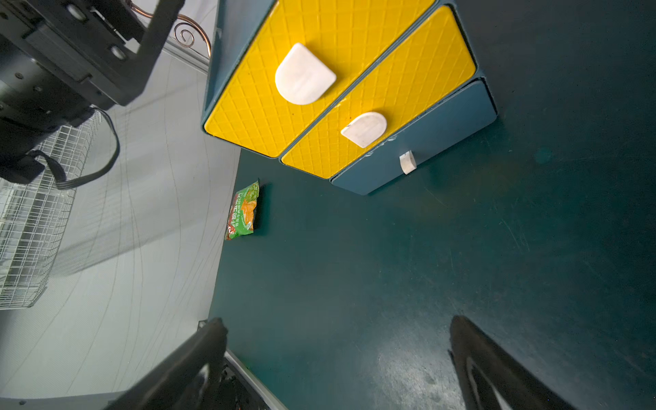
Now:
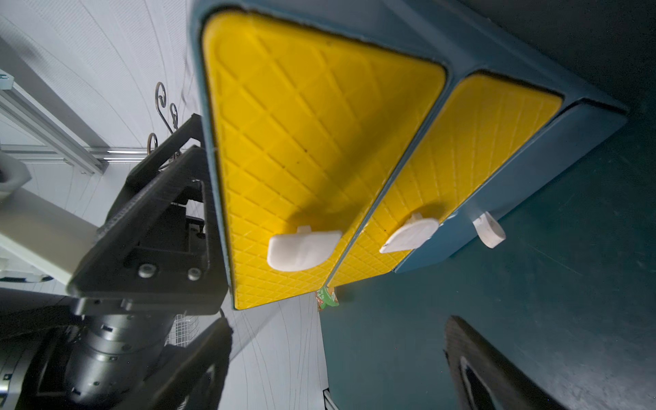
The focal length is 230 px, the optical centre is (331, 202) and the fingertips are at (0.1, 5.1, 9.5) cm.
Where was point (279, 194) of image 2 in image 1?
[319, 12]
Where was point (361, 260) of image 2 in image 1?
[319, 144]
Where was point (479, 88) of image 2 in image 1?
[447, 19]
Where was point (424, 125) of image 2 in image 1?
[414, 24]
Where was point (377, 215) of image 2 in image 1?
[354, 93]
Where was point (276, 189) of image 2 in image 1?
[321, 4]
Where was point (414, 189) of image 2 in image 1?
[385, 84]
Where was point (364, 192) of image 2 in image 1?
[360, 58]
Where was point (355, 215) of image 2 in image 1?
[345, 77]
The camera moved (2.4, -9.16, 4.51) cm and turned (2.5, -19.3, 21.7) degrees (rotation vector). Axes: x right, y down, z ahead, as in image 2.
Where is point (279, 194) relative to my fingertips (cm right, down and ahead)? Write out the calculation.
Match in image 1: (319, 12)
Lens distortion: small, but non-square pixels can throw off triangulation
Estimated depth ≈ 9.2 cm
Right of the camera = (x − centre x) × depth / focal length = (279 − 331) × 9.2 / 230 = -2.1 cm
Down from the camera = (y − centre y) × depth / focal length = (194 − 202) × 9.2 / 230 = -0.3 cm
From the fingertips = (right, down, depth) − fingertips = (-2.1, -0.3, 9.2) − (0.1, 5.1, 9.5) = (-2.2, -5.4, -0.3) cm
Between the fingers? no
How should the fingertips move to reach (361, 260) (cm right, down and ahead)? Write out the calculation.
Match in image 1: (319, 144)
Lens distortion: small
Corrected for the turn = (319, 144) rotated by (-2.5, 19.3, -21.7) degrees = (377, 147)
Disparity in y = 147 − 260 = -113 px
Pixels from centre = 147 − 202 = -55 px
Depth = (focal length × move down − pixels from centre × move ahead) / disparity = (230 × (-9.16) − (-55) × 4.51) / (-113) = (-2106.8 − (-248.05)) / (-113) = -1858.75 / (-113) = 16.4 cm
Right of the camera ≈ 2.2 cm
Down from the camera ≈ 3.9 cm
From the fingertips = (right, down, depth) − fingertips = (2.2, 3.9, 16.4) − (0.1, 5.1, 9.5) = (2.1, -1.2, 6.9) cm
Between the fingers? no
